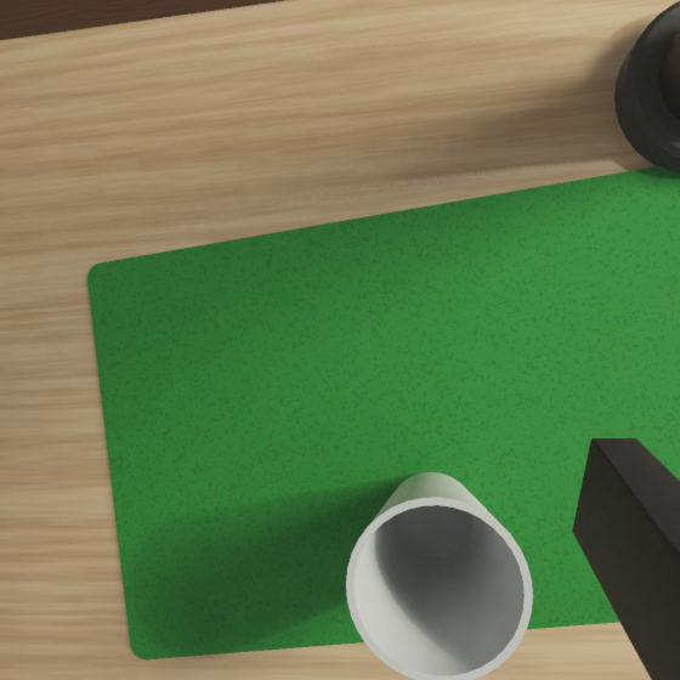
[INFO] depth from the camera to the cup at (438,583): 291 mm.
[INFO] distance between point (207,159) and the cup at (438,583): 268 mm.
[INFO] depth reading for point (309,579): 333 mm.
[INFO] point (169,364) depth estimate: 349 mm.
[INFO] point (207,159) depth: 352 mm.
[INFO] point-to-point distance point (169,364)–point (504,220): 209 mm.
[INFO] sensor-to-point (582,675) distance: 314 mm.
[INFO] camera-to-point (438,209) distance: 331 mm.
